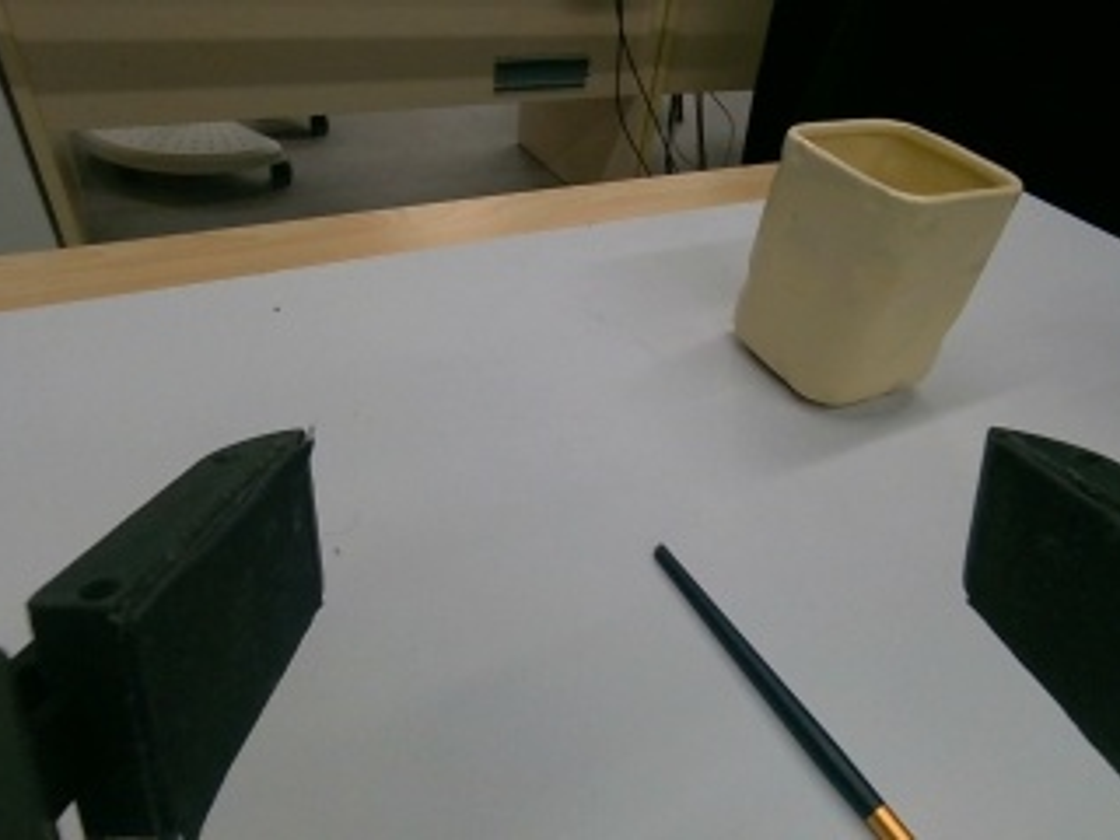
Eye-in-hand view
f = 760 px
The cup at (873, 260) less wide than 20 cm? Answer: Yes.
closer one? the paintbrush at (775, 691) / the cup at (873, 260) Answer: The paintbrush.
